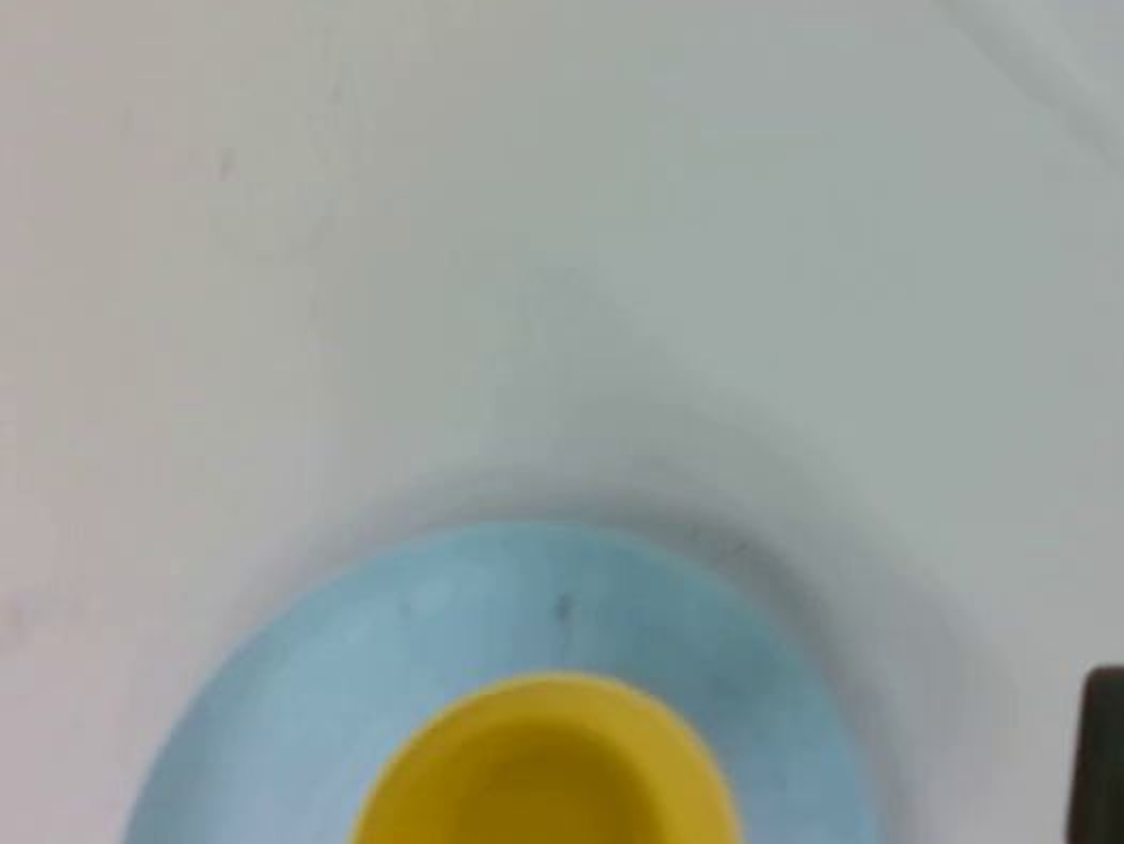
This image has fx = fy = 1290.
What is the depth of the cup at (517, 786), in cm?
31.8
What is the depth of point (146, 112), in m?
0.348
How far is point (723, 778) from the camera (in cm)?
33.3
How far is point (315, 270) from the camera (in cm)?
34.2
